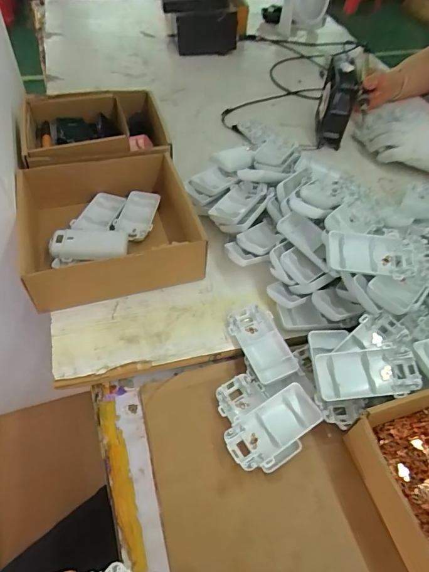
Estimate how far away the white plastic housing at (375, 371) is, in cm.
38.9
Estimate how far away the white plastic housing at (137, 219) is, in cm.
56.0
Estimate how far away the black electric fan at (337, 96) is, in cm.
70.3
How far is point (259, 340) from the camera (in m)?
0.438
